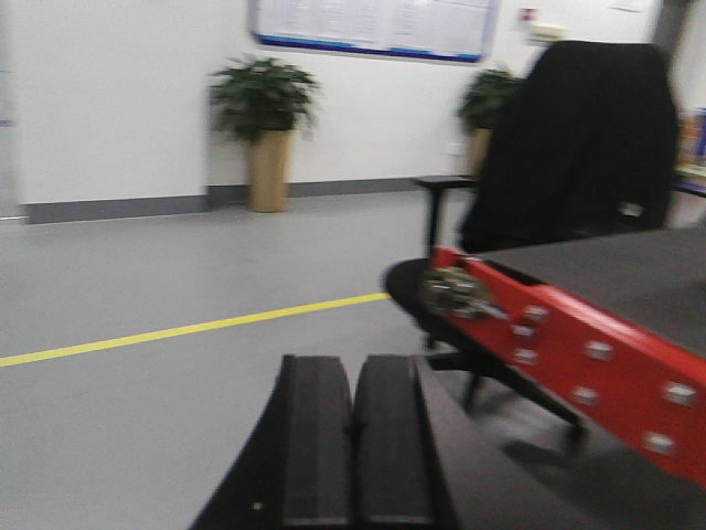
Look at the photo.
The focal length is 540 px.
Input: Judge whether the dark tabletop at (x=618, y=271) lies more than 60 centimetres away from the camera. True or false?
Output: true
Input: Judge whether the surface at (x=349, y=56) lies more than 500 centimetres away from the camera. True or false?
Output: false
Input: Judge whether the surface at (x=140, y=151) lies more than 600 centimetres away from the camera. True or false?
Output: false
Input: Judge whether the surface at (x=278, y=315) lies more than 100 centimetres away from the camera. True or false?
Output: true
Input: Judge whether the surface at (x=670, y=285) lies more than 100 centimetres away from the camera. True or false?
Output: false
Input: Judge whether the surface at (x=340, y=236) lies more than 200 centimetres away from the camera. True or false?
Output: true
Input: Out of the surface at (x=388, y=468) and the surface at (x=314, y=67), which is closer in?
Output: the surface at (x=388, y=468)
